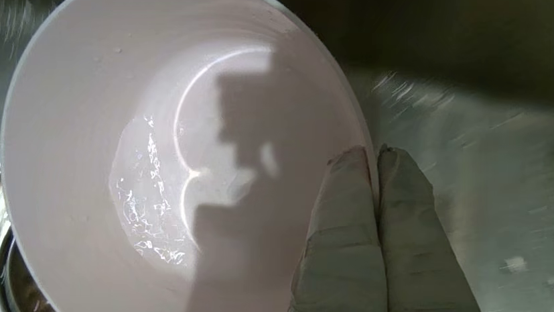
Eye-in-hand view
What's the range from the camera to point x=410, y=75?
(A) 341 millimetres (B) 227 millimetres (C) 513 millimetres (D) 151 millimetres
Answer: (B) 227 millimetres
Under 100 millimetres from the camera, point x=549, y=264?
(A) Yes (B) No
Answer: (B) No
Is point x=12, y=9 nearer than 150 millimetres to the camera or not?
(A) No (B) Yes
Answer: (A) No
